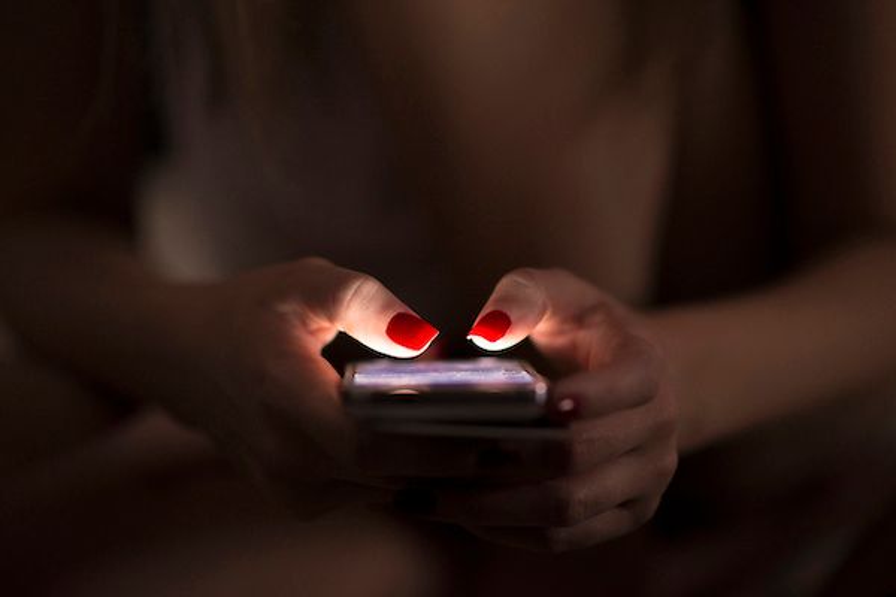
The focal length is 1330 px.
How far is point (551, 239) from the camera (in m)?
0.660
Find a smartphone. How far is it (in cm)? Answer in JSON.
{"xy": [445, 393], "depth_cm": 44.3}
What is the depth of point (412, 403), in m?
0.446
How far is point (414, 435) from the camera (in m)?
0.463
